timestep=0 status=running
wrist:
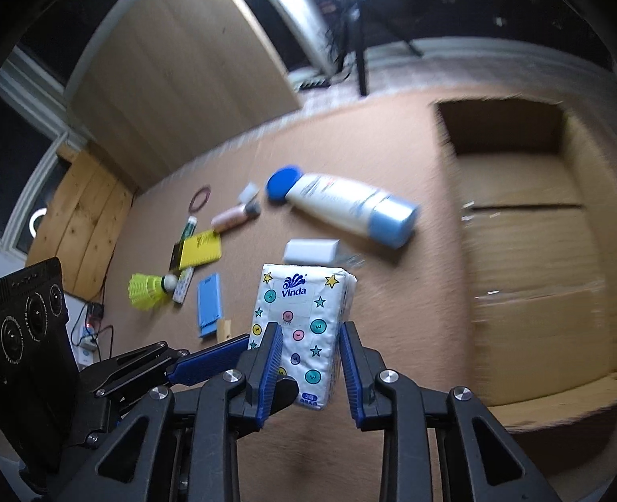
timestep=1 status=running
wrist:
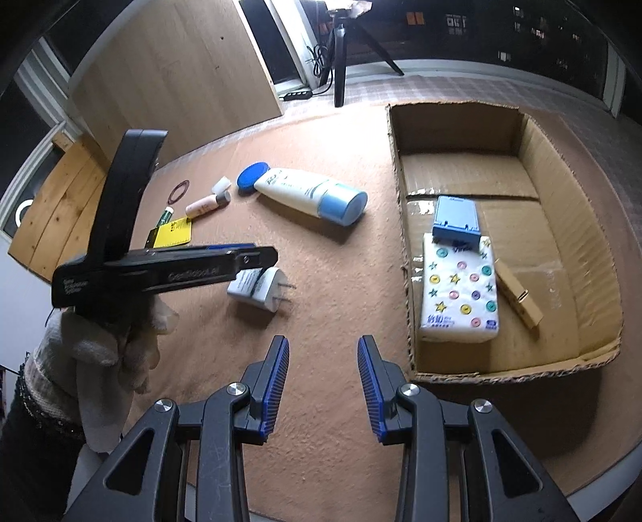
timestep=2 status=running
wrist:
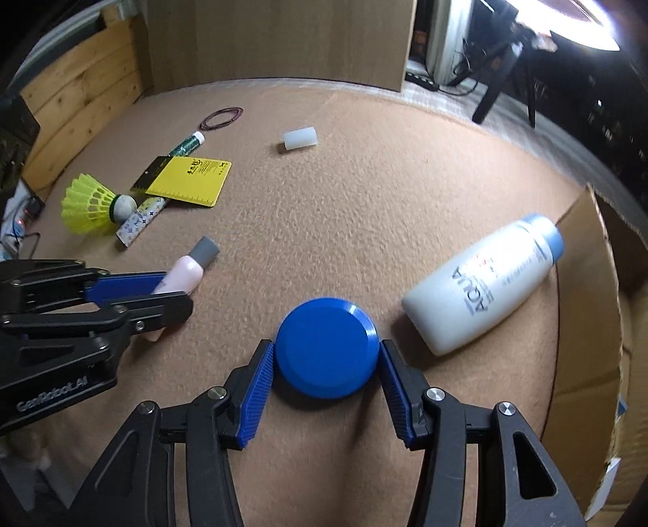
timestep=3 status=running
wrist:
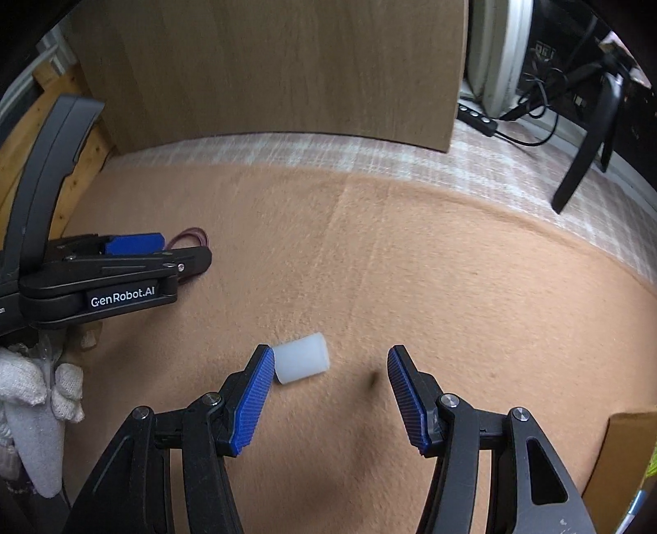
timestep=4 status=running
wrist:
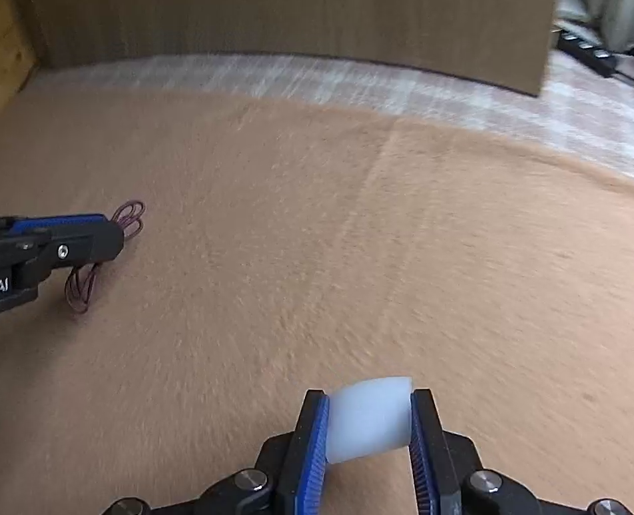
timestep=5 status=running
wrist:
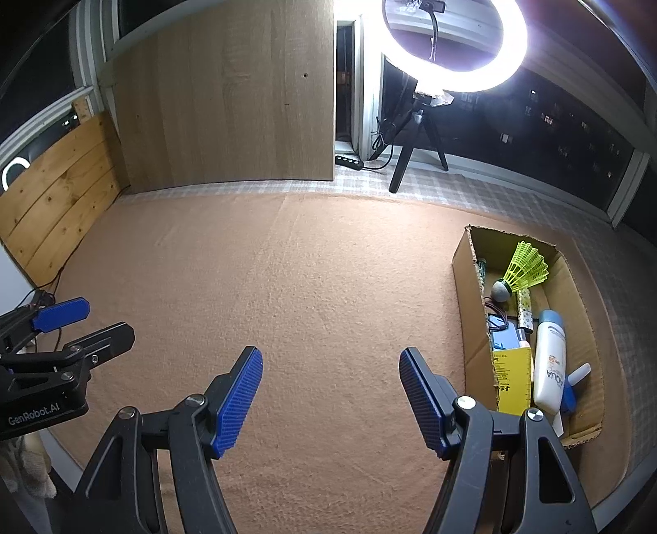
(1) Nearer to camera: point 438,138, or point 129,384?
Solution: point 129,384
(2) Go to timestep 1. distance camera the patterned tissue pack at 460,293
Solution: ~13.8 centimeters
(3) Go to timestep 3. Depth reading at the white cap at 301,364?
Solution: ~12.3 centimeters
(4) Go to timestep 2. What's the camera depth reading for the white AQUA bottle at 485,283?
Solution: ~10.9 centimeters
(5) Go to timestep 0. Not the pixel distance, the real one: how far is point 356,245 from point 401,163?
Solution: ~11.0 centimeters
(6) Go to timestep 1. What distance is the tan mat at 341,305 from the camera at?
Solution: ~20.2 centimeters
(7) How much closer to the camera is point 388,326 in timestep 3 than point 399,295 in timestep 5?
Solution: 15.1 centimeters
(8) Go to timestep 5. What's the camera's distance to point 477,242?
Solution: ~27.3 centimeters
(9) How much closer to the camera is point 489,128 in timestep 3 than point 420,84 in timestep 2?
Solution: 11.7 centimeters
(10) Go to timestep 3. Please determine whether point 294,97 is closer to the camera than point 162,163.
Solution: yes
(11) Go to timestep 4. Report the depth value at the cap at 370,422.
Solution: ~10.9 centimeters
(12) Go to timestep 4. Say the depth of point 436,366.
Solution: ~14.1 centimeters
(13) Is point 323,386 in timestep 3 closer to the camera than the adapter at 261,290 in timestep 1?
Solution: yes
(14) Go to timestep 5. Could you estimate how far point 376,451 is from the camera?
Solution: ~18.0 centimeters
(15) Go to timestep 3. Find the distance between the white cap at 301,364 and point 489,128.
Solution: ~26.0 centimeters
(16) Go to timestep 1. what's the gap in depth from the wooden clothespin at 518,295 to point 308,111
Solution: ~24.3 centimeters
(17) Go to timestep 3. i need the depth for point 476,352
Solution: ~11.8 centimeters
